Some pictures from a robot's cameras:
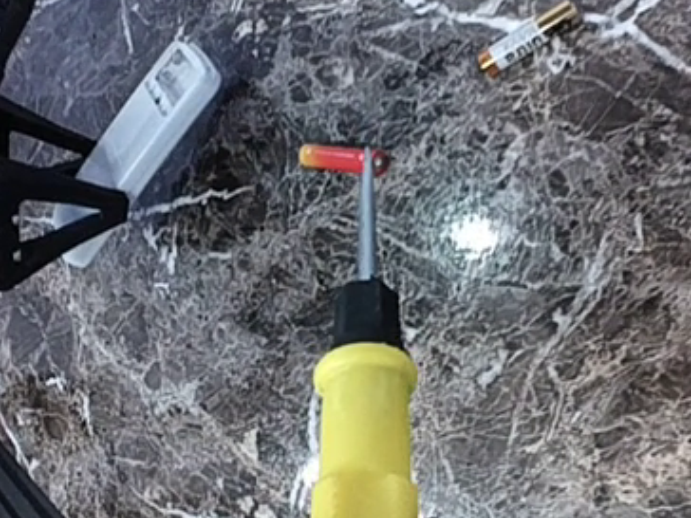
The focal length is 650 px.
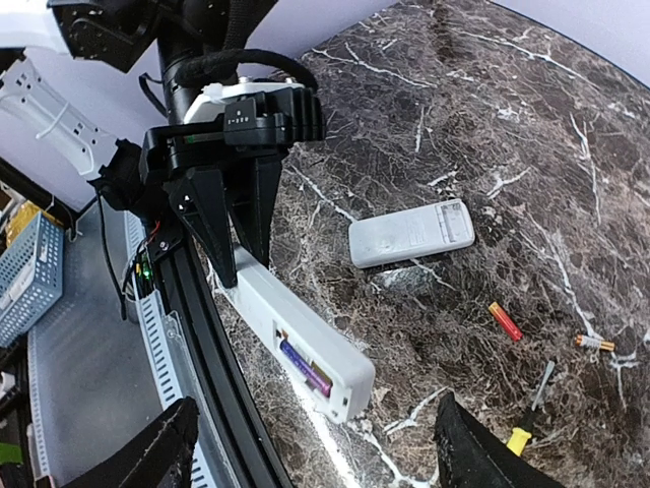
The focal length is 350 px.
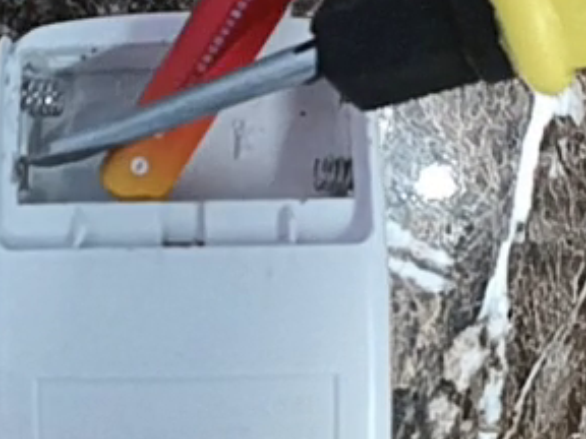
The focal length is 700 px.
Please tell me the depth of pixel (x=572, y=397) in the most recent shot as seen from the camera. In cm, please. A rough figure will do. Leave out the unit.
16
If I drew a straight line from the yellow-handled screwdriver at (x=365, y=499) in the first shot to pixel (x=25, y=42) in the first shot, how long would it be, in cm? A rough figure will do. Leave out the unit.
64
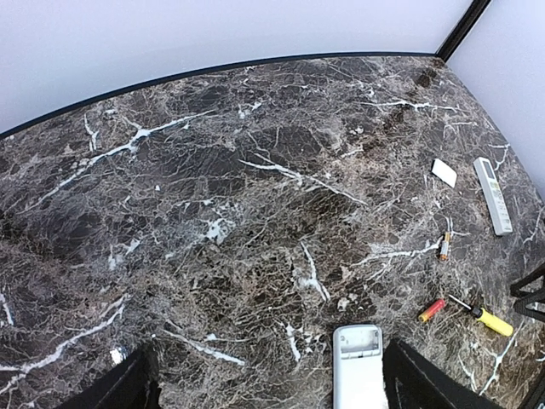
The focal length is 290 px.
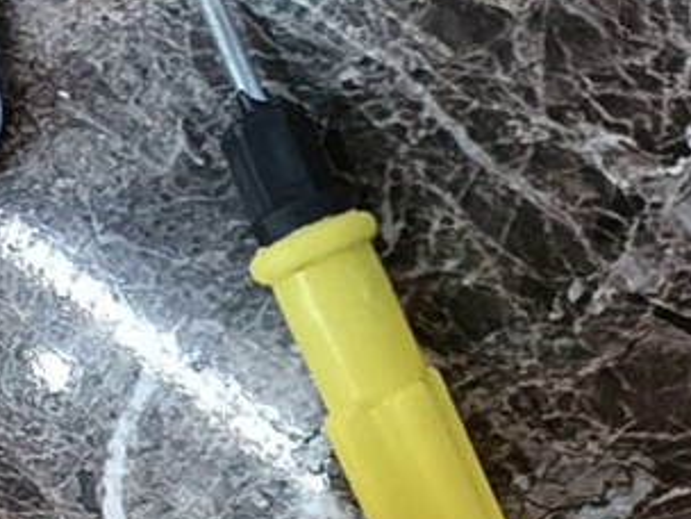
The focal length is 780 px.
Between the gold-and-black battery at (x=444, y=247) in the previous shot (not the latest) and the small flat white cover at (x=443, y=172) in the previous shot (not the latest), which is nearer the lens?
gold-and-black battery
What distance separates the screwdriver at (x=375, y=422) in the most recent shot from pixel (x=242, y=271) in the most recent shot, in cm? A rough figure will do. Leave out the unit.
4
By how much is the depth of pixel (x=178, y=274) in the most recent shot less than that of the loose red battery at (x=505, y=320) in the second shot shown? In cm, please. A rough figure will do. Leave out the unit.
16
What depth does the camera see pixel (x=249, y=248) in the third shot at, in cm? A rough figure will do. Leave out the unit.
8
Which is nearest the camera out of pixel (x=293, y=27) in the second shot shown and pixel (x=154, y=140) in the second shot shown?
pixel (x=154, y=140) in the second shot shown
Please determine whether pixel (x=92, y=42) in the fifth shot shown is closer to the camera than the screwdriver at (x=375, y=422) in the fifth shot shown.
no
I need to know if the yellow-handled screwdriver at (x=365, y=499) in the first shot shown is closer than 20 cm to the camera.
yes
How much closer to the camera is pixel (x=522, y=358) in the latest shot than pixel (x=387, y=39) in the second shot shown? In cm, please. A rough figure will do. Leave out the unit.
44
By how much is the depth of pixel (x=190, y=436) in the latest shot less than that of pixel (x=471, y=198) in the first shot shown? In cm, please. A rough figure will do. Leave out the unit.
11
